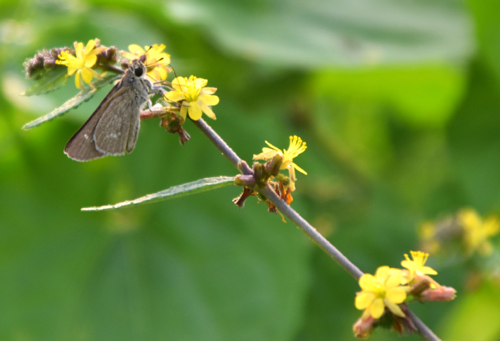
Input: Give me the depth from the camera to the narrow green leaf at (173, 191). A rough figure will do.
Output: approx. 108 millimetres
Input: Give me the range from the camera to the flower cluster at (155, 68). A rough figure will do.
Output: approx. 130 millimetres
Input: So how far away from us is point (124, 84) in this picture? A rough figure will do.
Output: approx. 125 millimetres
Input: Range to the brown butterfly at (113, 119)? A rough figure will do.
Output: approx. 128 millimetres
